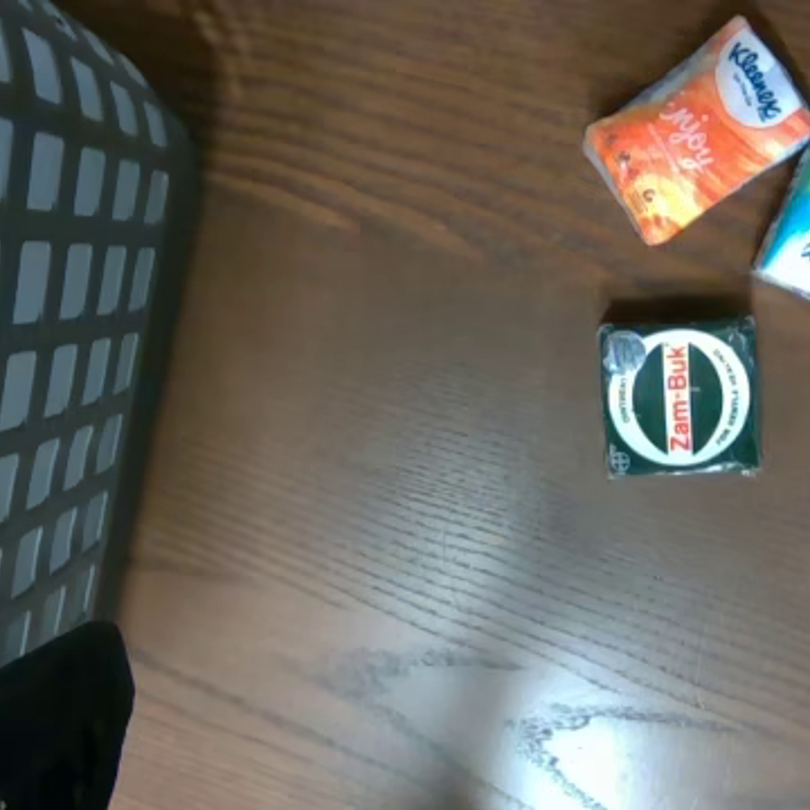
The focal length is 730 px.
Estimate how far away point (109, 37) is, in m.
0.339
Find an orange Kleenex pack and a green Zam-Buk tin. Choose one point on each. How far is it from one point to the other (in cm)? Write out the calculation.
Orange Kleenex pack: pixel (721, 122), depth ≈ 26.8 cm
Green Zam-Buk tin: pixel (680, 370), depth ≈ 29.3 cm
Offset across the image ≈ 9.1 cm
Depth offset = 29.3 - 26.8 = 2.5 cm
Total distance = √(offset across the image² + depth offset²) = √(9.1² + 2.5²) = 9.4 cm
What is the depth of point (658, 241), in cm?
28.8
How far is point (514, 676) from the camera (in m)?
0.351
